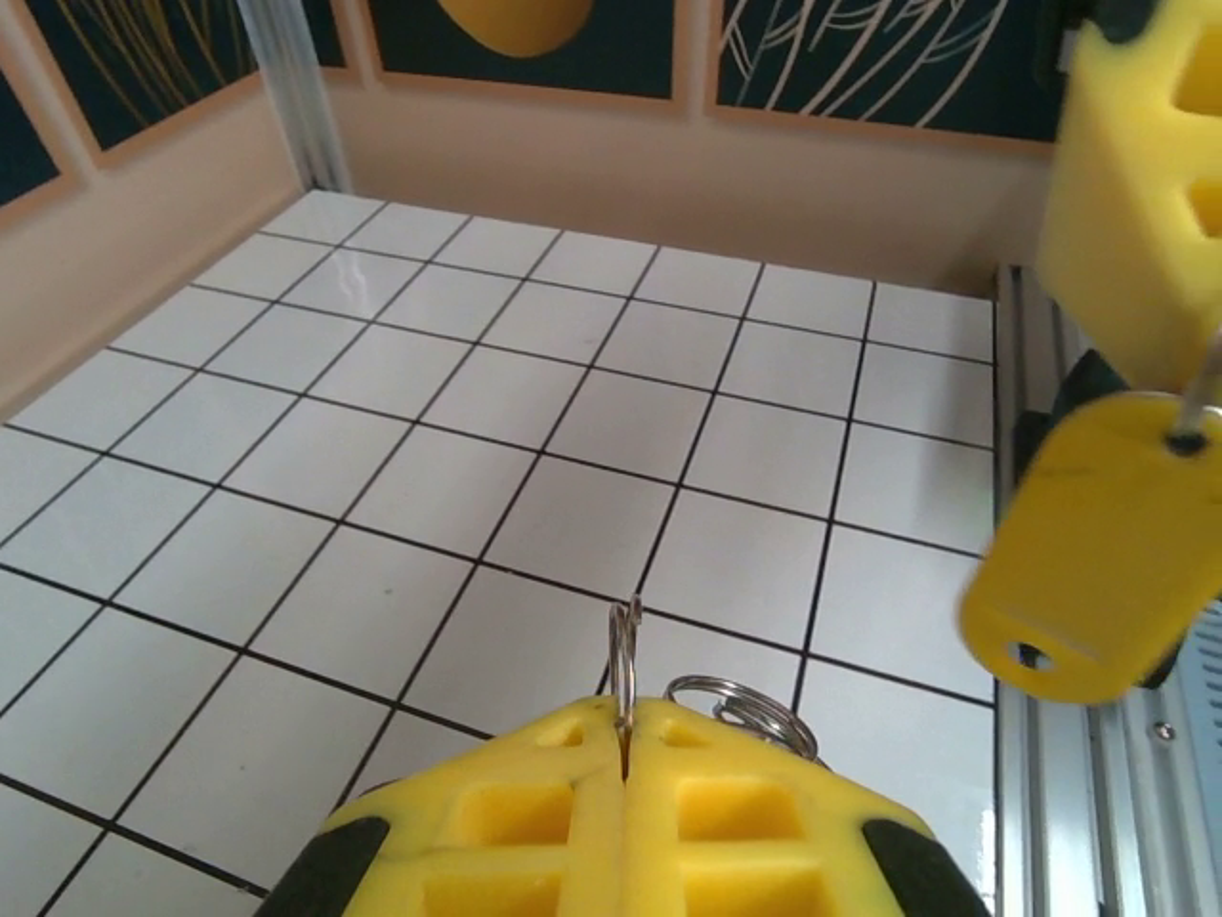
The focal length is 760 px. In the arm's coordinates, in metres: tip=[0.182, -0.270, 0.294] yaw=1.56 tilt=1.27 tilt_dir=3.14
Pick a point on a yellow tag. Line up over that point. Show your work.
Yellow tag: at (1100, 568)
Where the gripper would land: below the picture
Error right in the picture ~ 0.055 m
Error up in the picture ~ 0.010 m
Picture right, in the arm's axes = (cos(yaw), sin(yaw)) = (cos(1.56), sin(1.56)) = (0.011, 1.000)
Picture up, in the arm's axes = (-sin(yaw), cos(yaw)) = (-1.000, 0.011)
Move = error right * picture right + error up * picture up = 0.055 * (0.011, 1.000) + 0.010 * (-1.000, 0.011) = (-0.009, 0.055) m
New position = tip + move = (0.182, -0.270) + (-0.009, 0.055) = (0.173, -0.215) m
Distance to move = sqrt((-0.009)**2 + 0.055**2) = 0.056 m
Lined up before moving (within 0.02 m)? 0.056 >= 0.02, so no
